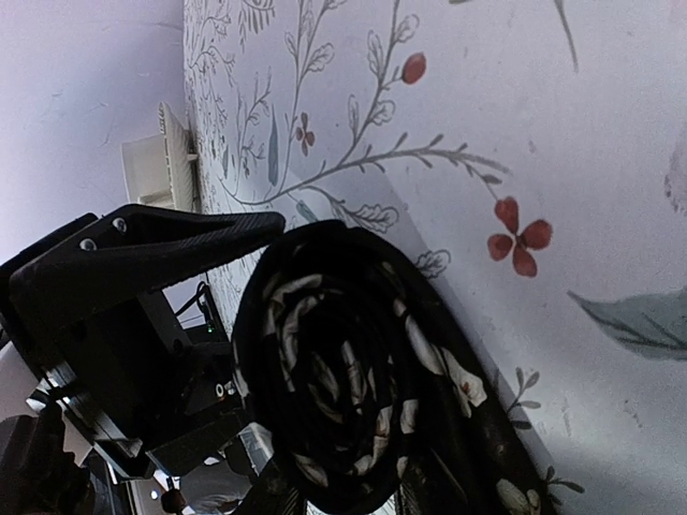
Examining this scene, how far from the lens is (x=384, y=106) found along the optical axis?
0.251ft

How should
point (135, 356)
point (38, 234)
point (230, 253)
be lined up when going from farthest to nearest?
point (38, 234) → point (135, 356) → point (230, 253)

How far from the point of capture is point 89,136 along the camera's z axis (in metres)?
0.448

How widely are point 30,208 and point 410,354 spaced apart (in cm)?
64.9

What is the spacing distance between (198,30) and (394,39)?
313 millimetres

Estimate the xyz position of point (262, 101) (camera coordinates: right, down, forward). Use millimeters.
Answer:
(-36, -68, 149)

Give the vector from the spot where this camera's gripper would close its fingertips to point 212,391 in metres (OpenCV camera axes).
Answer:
(-0.059, 0.006, 0.050)

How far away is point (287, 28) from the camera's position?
11.3 cm

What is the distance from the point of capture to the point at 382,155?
0.268 feet

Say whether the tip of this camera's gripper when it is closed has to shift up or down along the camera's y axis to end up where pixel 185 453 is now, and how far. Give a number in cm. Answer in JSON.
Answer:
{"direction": "down", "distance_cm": 2.0}

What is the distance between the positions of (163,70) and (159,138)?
0.156 m

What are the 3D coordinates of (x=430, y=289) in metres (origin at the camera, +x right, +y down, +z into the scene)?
(0.018, 0.007, 0.074)

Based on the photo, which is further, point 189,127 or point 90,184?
point 90,184

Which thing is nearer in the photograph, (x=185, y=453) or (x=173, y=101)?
(x=185, y=453)

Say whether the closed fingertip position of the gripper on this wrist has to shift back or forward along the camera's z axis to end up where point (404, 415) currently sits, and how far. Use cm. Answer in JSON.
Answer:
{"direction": "back", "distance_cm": 1.9}

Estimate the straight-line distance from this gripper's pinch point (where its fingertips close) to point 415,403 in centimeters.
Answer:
3.1

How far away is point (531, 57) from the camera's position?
0.043 metres

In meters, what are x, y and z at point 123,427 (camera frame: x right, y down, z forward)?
(-0.079, 0.061, 0.104)

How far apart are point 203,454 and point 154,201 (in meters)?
0.348

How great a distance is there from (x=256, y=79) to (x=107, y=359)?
134 mm

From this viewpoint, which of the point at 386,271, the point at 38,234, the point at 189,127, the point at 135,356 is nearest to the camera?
the point at 386,271

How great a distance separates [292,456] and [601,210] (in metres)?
0.082

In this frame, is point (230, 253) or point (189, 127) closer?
point (230, 253)

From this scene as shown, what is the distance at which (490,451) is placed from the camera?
6.0 centimetres

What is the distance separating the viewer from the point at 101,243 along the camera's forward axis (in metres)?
0.112

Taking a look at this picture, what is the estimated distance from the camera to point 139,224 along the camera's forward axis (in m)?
0.125

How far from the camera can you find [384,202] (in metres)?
0.085
